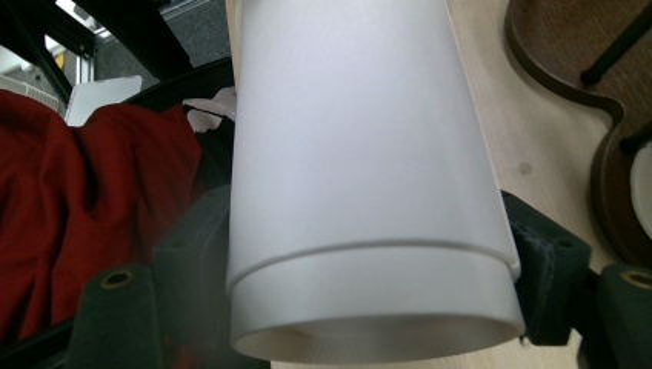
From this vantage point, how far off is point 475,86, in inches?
Approx. 7.3in.
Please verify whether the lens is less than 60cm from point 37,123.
Yes.
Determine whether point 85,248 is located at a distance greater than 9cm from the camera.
Yes.
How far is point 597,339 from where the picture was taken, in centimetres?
Approx. 5.9cm.
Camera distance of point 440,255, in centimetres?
Approx. 4.9cm.
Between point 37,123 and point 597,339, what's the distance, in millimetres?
Approx. 397mm.
